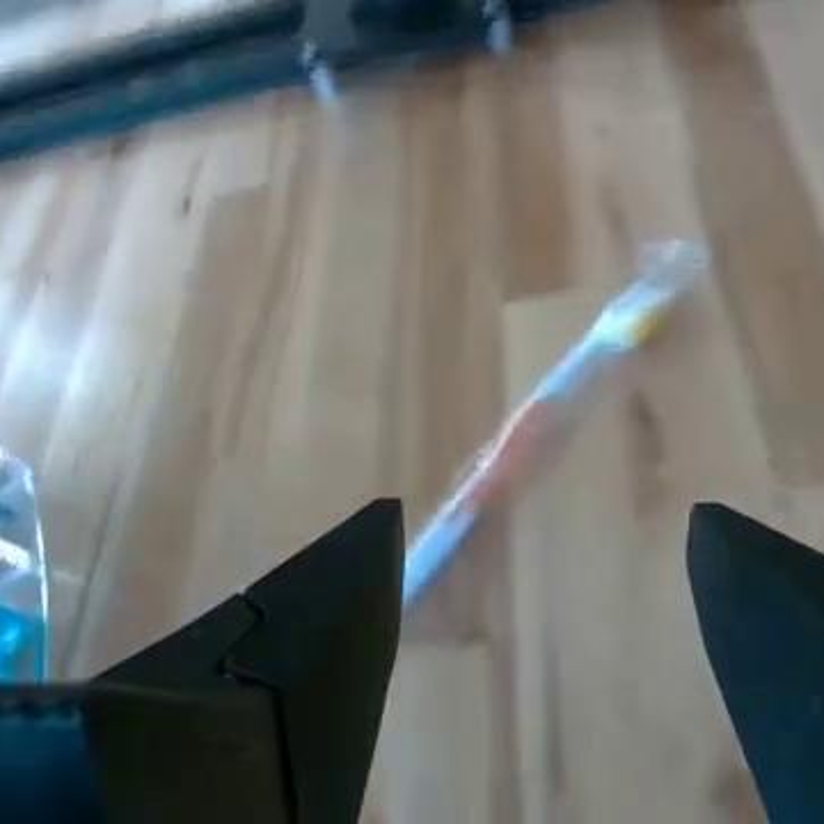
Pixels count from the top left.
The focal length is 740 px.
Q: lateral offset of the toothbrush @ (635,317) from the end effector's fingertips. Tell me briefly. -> 5.0 cm right, roughly.
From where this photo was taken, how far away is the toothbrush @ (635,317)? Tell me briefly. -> Somewhere near 29.1 cm.
